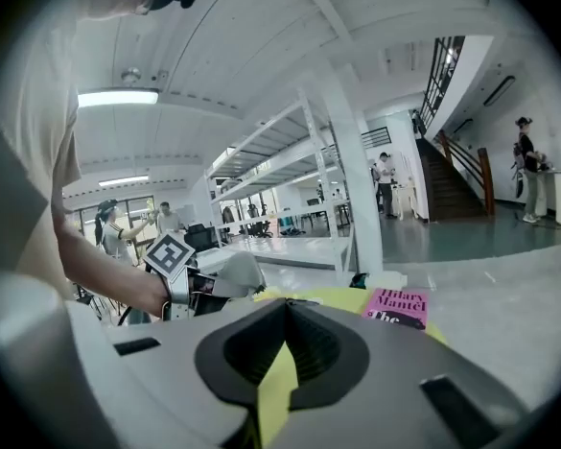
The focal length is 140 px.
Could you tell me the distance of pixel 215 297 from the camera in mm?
244

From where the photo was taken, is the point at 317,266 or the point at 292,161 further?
the point at 317,266

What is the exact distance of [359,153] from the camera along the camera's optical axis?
1.16 meters

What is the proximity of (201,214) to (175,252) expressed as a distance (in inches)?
224.18

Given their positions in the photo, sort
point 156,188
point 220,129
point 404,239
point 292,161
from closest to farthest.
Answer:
point 292,161 < point 404,239 < point 220,129 < point 156,188

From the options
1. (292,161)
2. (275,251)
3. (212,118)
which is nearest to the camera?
(292,161)

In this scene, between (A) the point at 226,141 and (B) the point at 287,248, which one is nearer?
(B) the point at 287,248

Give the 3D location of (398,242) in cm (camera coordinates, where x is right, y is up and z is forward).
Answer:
(175.5, -26.7, 177.8)

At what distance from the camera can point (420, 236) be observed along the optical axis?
1.70m

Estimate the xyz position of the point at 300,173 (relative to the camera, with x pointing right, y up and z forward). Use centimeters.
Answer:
(24.2, 62.5, 169.0)

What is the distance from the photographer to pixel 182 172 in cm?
403.4

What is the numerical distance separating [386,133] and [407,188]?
13.883ft

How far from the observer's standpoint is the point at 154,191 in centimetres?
401.6

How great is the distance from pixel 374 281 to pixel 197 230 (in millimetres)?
2968

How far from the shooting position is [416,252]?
1.30 meters

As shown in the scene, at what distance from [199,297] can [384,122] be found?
29.050 ft

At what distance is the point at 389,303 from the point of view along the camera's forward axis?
311 mm

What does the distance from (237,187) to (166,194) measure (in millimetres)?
4432

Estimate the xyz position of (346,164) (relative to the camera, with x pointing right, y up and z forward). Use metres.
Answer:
(0.627, 0.574, 1.244)

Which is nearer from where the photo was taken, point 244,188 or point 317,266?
point 244,188

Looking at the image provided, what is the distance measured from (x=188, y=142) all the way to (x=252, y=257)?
3.06 metres

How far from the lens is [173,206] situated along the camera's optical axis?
4431mm

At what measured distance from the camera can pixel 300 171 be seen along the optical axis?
1.60m
